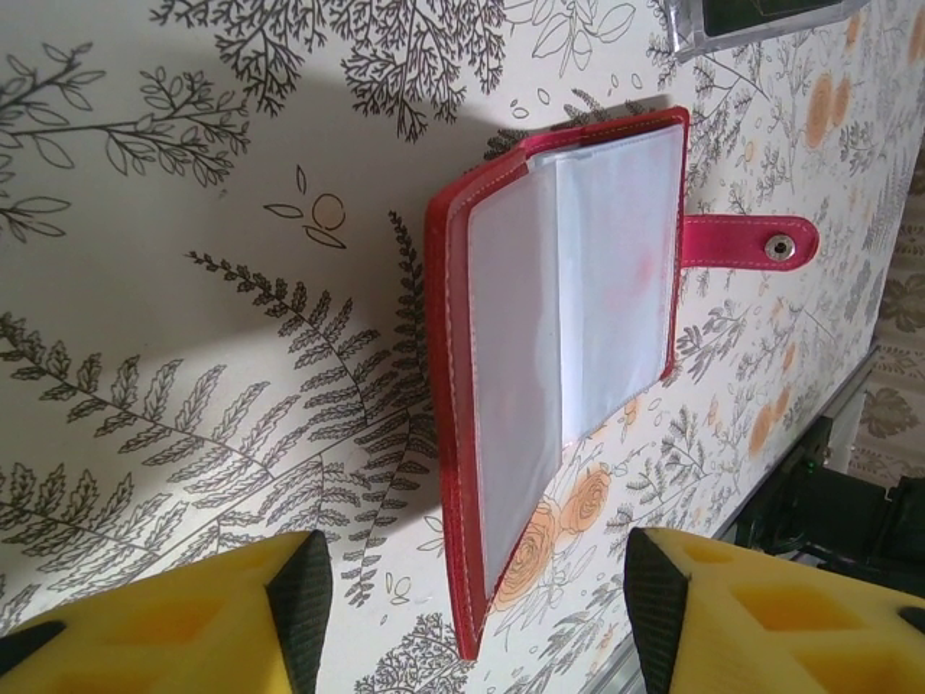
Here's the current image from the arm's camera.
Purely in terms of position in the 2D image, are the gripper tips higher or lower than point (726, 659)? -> higher
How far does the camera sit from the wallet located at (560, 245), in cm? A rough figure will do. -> 15
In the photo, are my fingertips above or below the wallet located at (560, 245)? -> below
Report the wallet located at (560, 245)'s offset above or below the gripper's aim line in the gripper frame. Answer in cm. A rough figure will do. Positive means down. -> -3
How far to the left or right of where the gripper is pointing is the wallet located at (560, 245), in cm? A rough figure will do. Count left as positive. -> -2
